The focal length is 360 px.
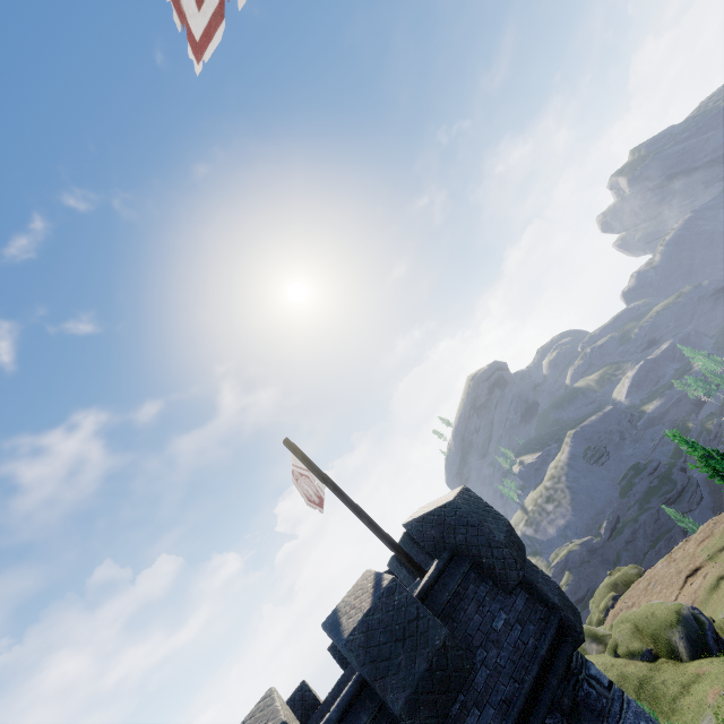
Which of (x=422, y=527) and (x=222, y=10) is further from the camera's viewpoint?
(x=422, y=527)

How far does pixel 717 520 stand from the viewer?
50250 millimetres

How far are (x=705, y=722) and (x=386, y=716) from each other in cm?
3518

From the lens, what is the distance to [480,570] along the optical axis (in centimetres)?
710

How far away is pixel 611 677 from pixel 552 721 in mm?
42752

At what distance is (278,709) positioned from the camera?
218 inches

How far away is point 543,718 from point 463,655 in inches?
61.9

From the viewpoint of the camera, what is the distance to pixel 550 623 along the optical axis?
6613 mm

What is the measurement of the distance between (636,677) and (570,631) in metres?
40.6

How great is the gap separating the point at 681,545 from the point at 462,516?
69.6m

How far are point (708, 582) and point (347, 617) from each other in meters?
55.8

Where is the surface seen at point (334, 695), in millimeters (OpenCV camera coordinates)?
(-1005, 12079, 13125)

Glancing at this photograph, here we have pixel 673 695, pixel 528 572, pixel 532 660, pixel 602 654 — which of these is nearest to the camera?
pixel 532 660

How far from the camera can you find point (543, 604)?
6.80 meters

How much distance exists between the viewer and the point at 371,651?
579 centimetres

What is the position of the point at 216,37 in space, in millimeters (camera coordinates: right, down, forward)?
(-1103, -2459, 2746)

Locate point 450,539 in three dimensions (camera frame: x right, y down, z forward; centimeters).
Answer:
(181, 361, 739)

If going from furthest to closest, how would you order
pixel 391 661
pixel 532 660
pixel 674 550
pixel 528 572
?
pixel 674 550 → pixel 528 572 → pixel 532 660 → pixel 391 661

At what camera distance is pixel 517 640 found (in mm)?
6422

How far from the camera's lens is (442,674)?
5.74 meters

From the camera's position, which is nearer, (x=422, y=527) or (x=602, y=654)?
(x=422, y=527)

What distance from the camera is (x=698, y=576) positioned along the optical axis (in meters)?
46.5

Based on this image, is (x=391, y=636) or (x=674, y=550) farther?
(x=674, y=550)
